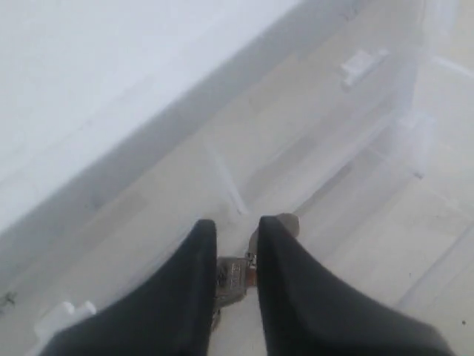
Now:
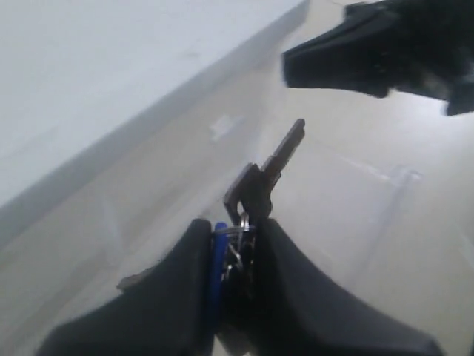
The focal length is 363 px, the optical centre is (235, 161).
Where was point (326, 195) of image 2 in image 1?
out of view
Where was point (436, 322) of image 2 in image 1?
out of view
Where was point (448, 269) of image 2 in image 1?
out of view
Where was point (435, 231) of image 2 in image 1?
out of view
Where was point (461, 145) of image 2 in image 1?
out of view
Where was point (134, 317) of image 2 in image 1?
on the gripper
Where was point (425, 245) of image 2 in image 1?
out of view
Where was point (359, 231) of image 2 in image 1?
out of view
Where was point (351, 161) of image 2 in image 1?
out of view
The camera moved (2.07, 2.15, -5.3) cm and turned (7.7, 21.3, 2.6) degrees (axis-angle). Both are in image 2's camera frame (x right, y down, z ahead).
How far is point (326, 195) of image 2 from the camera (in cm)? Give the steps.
Match in image 1: out of view, so can't triangulate
Depth by eye ≈ 42.0 cm
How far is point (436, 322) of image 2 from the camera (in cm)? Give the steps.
Match in image 1: out of view, so can't triangulate
Depth by eye ≈ 32.1 cm
